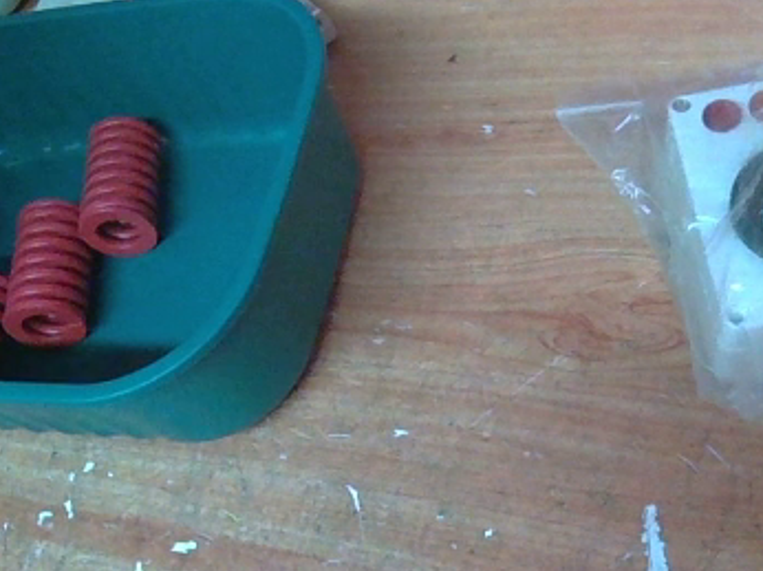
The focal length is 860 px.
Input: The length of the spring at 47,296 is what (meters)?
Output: 0.058
